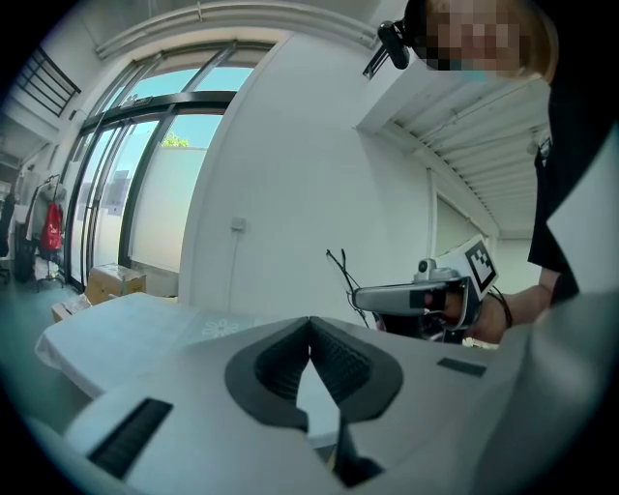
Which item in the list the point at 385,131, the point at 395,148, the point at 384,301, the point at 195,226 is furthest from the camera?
the point at 395,148

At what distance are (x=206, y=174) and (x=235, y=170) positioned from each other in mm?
220

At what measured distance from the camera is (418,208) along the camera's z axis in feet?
4.39

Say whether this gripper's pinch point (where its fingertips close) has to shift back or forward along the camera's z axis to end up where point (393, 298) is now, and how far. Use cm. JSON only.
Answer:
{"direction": "forward", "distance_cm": 3.4}

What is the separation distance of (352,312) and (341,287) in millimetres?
259

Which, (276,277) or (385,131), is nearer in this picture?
(276,277)

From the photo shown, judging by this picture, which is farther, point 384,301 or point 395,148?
point 395,148

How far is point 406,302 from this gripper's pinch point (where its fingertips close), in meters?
0.10

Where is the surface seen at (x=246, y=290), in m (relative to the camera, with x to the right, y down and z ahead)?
(-0.447, 0.307, 0.965)

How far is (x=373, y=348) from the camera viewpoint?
60mm

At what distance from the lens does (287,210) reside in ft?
3.38

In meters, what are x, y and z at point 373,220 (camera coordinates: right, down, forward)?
(0.557, -0.228, 1.193)

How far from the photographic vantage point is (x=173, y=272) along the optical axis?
115.8 centimetres

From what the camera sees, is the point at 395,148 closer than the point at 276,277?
No

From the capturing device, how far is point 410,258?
4.276 feet

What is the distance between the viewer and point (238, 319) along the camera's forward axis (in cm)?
64.5

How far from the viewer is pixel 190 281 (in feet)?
2.80

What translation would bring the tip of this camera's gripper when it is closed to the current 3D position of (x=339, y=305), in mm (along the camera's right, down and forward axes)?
(240, 426, 1016)

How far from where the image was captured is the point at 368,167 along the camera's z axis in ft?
3.90

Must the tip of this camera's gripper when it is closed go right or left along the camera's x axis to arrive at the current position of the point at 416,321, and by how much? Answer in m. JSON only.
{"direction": "right", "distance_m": 0.135}

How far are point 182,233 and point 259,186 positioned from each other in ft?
3.06

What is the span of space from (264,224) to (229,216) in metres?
0.26

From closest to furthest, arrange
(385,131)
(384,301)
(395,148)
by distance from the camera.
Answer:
(384,301)
(385,131)
(395,148)

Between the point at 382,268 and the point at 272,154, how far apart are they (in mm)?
1322

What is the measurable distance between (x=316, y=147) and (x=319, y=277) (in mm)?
1064

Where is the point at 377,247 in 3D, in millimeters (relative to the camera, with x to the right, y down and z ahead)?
(594, 7, 1203)

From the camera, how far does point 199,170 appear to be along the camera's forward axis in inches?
33.72
